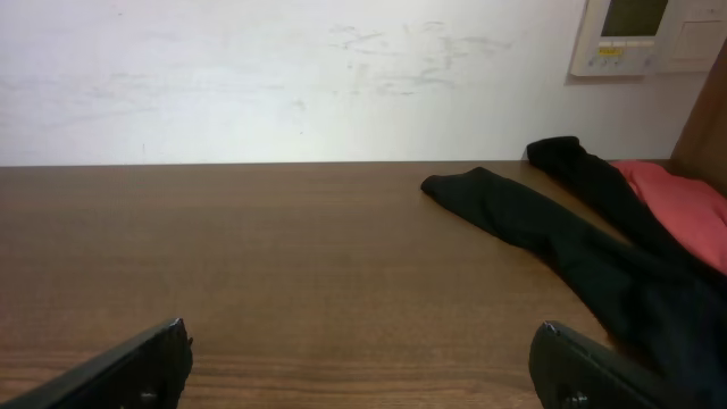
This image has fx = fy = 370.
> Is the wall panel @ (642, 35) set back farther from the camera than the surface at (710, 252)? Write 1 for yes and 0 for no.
1
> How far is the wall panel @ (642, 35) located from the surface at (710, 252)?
34.9 cm
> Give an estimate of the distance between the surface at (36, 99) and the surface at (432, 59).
61.5 cm
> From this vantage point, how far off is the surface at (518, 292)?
35.2 cm
